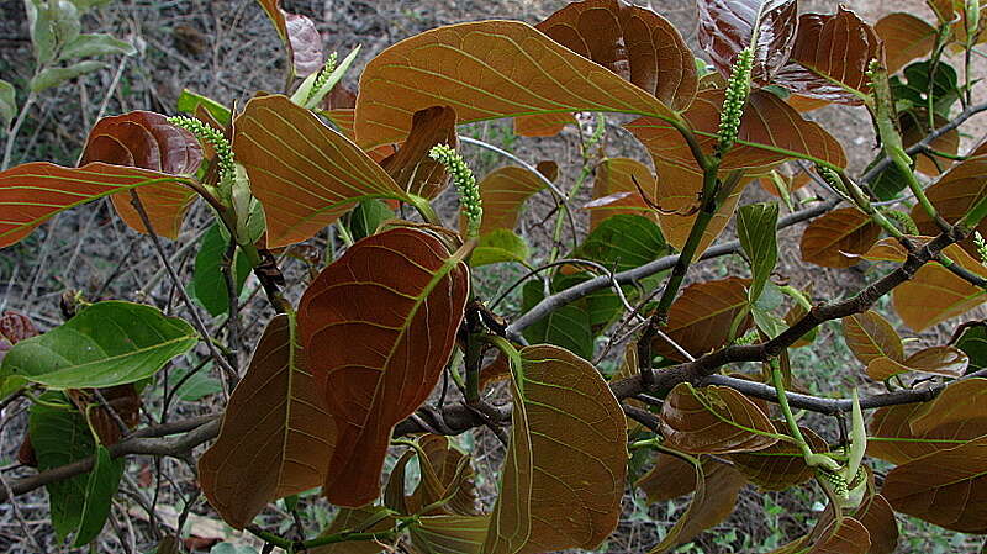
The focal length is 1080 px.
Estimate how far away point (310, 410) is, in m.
0.493
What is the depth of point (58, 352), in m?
0.555
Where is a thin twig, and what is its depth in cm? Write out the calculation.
Position in the image: (180, 288)
Endpoints: (131, 189), (232, 381)
Size in pixels = √((232 − 131)² + (381 − 189)²) = 217 px
Real size ≈ 11.0 cm
Distance from the camera = focal length × real size / size in pixels = 1080 × 11.0 / 217 = 54.7 cm
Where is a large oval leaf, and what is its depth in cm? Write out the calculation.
Position in the image: (486, 80)
Endpoints: (360, 83), (659, 100)
Size in pixels = √((659 − 360)² + (100 − 83)²) = 299 px
Real size ≈ 11.3 cm
Distance from the camera = focal length × real size / size in pixels = 1080 × 11.3 / 299 = 40.8 cm
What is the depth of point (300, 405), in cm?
49.2
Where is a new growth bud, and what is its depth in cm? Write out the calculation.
Position in the image: (734, 101)
Endpoints: (721, 157), (748, 47)
Size in pixels = √((748 − 721)² + (157 − 47)²) = 113 px
Real size ≈ 4.4 cm
Distance from the camera = focal length × real size / size in pixels = 1080 × 4.4 / 113 = 42.1 cm
